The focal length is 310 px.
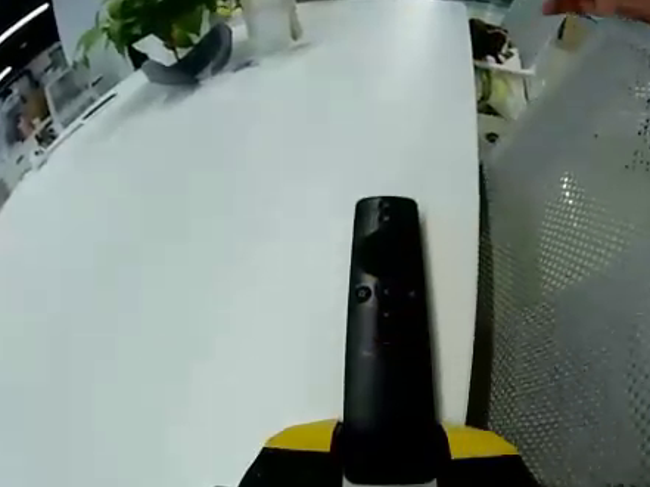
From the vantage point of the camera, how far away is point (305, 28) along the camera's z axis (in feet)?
2.032

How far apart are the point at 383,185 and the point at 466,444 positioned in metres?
0.171

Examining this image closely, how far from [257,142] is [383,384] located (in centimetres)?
24.4

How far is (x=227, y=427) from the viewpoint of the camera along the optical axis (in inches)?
5.05

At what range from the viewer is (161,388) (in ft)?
0.480

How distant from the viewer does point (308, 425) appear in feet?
0.318

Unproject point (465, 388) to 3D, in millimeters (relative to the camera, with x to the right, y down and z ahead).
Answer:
(60, 65, 118)

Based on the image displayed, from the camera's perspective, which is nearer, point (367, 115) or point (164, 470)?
point (164, 470)

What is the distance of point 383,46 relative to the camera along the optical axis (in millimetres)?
441

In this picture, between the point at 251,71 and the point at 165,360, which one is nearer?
the point at 165,360

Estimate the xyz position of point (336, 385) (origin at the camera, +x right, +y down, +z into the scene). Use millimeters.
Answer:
(3, 64, 132)

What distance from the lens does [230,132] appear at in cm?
30.8

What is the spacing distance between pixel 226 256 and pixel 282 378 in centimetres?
9.0

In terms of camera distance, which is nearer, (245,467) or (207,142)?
(245,467)

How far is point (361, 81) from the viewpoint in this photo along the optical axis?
34.1 centimetres

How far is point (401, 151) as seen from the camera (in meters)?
0.235

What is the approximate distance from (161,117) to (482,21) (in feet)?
3.788

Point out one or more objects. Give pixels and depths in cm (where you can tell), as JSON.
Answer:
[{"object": "white table", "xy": [171, 303], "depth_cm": 18.1}, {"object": "clear jar", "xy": [270, 18]}, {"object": "long black remote control", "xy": [385, 318], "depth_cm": 12.2}]
